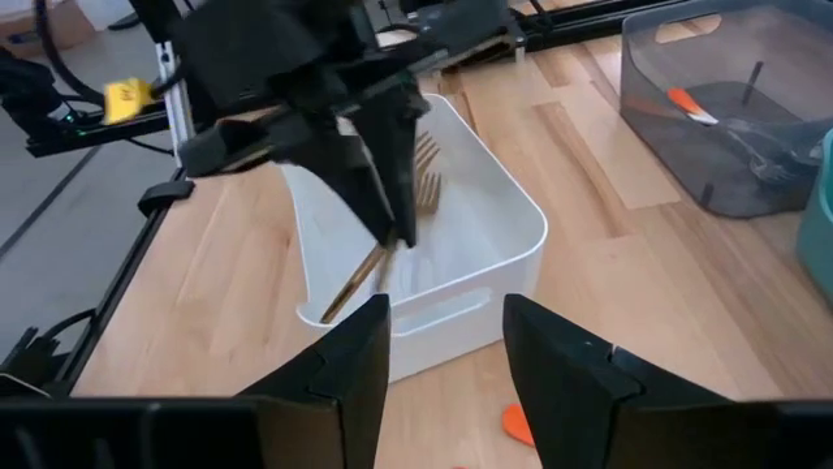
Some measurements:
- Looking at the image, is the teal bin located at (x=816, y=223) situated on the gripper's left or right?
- Right
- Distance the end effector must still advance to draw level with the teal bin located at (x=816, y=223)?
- 0.128 metres
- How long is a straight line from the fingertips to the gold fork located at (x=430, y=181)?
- 0.275 metres
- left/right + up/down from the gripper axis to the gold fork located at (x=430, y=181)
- 0.003 metres to the right / 0.030 metres down
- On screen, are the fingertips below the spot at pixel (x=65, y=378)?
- No
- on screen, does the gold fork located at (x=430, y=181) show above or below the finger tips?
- Above
